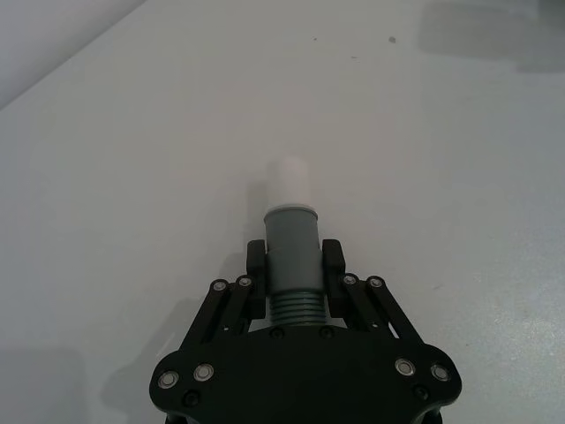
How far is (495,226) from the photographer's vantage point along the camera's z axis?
0.178 metres

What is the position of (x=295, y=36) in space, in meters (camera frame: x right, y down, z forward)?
(0.009, -0.120, 0.235)

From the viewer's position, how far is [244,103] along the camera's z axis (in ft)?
0.715

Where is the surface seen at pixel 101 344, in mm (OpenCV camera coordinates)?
(-85, 62, 162)

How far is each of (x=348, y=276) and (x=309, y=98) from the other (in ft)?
0.383

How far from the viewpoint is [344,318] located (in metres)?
0.146

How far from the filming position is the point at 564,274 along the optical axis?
0.168m

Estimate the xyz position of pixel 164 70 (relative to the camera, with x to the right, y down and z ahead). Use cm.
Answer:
(-7.9, -9.7, 23.4)

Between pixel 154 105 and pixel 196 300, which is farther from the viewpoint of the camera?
pixel 154 105

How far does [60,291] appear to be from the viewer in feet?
0.566

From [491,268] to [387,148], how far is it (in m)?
0.080

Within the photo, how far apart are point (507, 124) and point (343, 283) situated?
15.5 cm

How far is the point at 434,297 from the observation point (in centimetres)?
15.8

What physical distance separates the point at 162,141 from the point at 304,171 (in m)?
0.094

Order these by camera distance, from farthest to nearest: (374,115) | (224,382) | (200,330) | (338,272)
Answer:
1. (374,115)
2. (338,272)
3. (200,330)
4. (224,382)

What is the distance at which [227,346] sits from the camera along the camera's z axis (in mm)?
104

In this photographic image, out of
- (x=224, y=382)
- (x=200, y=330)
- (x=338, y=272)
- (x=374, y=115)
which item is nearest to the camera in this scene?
(x=224, y=382)

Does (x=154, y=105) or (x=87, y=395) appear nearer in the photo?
(x=87, y=395)

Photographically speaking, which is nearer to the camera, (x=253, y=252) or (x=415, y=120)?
(x=253, y=252)

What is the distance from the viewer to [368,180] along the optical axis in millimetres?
182

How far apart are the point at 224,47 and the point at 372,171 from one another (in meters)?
0.138

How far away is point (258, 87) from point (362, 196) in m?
0.100

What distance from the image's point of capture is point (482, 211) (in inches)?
7.13
